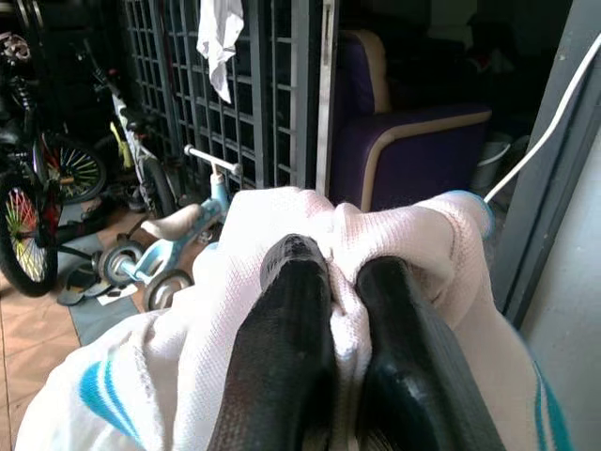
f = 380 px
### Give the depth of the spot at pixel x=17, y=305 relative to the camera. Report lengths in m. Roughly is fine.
About 1.30 meters.

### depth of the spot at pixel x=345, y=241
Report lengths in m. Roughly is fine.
Roughly 0.08 meters.

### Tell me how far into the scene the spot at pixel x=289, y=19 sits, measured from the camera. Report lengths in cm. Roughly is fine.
Roughly 111 centimeters.

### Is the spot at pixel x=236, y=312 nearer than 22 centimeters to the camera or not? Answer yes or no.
Yes

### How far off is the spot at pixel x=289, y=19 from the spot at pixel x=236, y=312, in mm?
1182 millimeters

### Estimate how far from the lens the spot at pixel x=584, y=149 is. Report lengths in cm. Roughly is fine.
62 centimeters, roughly.

